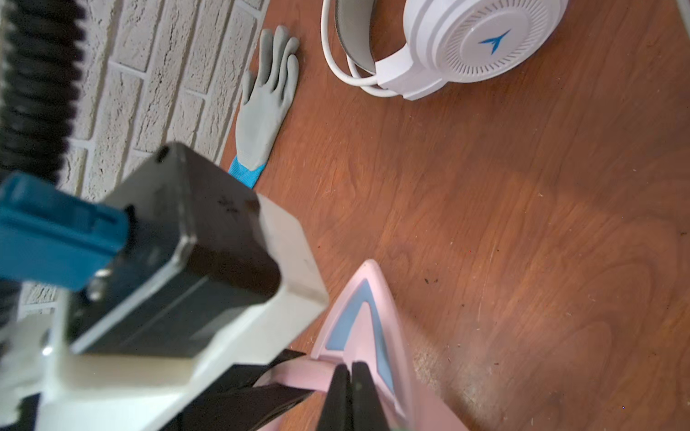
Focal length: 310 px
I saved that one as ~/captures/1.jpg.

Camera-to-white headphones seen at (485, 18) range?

The camera is 6.6 in from the white headphones seen at (485, 18).

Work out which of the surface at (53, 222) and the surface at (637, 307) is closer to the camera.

The surface at (53, 222) is nearer.

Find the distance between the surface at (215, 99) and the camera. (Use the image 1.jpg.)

The surface at (215, 99) sits about 21.2 in away.

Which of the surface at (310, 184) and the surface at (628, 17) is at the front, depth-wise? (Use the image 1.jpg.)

It looks like the surface at (628, 17) is nearer.

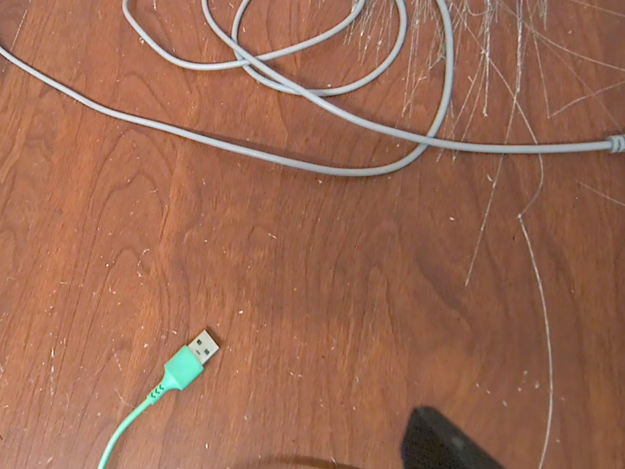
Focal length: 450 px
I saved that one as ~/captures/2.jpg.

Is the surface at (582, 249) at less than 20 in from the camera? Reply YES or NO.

YES

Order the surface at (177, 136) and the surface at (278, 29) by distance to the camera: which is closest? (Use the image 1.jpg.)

I'd say the surface at (278, 29).

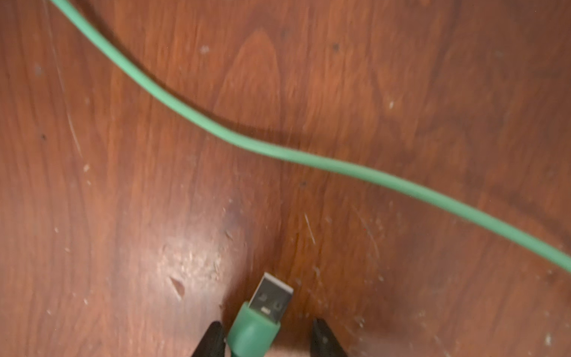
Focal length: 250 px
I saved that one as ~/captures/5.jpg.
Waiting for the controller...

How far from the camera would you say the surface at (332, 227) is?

3.5 in, roughly.

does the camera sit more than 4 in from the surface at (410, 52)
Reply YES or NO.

NO

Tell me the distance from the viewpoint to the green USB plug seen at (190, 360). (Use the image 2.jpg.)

Maybe 9.1 in.

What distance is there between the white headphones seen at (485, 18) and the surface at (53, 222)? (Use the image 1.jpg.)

~7.9 in

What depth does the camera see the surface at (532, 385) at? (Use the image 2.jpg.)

9.8 in from the camera.

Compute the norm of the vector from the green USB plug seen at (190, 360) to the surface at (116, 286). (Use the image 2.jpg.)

Around 2.4 in.

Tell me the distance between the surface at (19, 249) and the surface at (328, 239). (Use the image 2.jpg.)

7.4 in or so.

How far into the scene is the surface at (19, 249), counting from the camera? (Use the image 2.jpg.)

Somewhere near 9.7 in.

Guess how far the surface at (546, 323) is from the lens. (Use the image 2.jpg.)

The camera is 10.1 in from the surface at (546, 323).

